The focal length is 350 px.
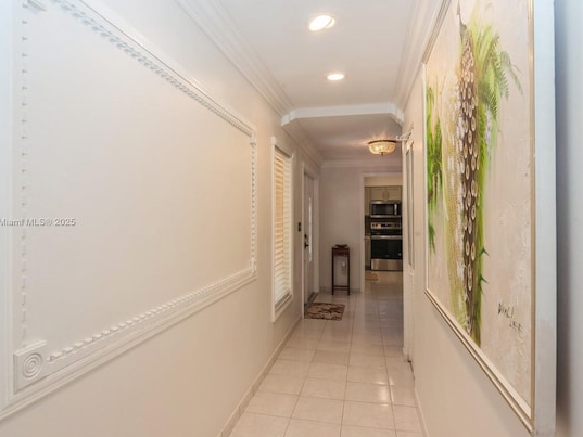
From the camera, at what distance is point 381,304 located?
18.7 ft

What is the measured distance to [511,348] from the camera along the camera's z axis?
32.1 inches

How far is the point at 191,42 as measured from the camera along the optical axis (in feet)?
5.70

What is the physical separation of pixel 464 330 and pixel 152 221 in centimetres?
121

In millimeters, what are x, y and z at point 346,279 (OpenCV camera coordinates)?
(1020, 1128, 6508)

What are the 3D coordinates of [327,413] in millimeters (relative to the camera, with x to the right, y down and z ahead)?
(251, 1377, 2462)

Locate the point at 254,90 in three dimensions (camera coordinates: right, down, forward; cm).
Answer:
(-29, -99, 273)

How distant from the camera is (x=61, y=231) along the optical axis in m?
0.97

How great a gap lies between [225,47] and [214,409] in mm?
2120

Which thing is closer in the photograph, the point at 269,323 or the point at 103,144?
the point at 103,144

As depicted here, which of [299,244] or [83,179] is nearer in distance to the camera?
[83,179]

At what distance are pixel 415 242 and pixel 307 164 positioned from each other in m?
2.79

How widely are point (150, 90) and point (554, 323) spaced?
4.75 ft

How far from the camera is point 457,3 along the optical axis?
1298mm

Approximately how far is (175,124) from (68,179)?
0.65 metres

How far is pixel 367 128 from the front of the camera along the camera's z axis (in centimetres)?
422

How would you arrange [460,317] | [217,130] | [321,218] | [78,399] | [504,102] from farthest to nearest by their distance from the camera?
[321,218] → [217,130] → [460,317] → [78,399] → [504,102]

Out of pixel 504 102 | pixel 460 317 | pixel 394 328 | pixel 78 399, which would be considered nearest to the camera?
pixel 504 102

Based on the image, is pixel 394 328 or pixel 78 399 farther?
pixel 394 328

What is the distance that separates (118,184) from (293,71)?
1898 mm

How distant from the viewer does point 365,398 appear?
8.80 feet

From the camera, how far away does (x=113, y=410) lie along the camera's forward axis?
3.84ft

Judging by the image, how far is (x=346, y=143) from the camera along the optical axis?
507 centimetres
